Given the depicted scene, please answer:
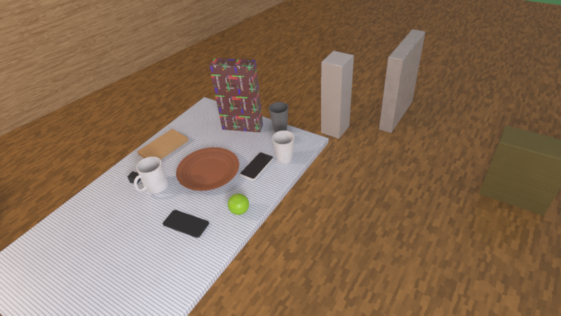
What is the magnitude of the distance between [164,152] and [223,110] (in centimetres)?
30.4

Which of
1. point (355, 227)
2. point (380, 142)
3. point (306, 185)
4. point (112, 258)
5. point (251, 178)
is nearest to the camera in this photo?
point (112, 258)

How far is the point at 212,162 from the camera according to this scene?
1.585 m

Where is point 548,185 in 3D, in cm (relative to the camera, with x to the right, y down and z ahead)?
(144.8, 15.1, 213.0)

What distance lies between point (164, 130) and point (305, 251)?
100.7cm

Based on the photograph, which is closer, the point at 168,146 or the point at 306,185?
the point at 168,146

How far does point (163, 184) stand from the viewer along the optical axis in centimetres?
148.1

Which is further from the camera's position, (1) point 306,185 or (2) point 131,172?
(1) point 306,185

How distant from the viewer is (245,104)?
1.630 meters

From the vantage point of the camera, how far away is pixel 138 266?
1246 mm

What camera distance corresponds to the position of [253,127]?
5.595ft

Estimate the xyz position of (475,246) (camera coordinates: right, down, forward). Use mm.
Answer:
(1059, 477, 2137)

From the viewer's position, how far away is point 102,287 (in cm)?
119.9

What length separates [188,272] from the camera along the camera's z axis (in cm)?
121.9

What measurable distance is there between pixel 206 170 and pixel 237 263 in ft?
2.625

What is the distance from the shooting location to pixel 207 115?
6.033 feet

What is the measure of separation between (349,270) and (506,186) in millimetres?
1050

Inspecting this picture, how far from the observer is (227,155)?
159.6 cm

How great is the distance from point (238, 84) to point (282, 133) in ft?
0.868

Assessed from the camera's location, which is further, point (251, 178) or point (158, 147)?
point (158, 147)

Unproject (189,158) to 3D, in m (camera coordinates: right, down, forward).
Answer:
(-0.369, 0.001, 1.593)

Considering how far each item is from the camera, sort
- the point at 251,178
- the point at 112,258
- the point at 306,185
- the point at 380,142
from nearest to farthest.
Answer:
the point at 112,258 < the point at 251,178 < the point at 306,185 < the point at 380,142

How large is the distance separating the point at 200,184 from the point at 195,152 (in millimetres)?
180
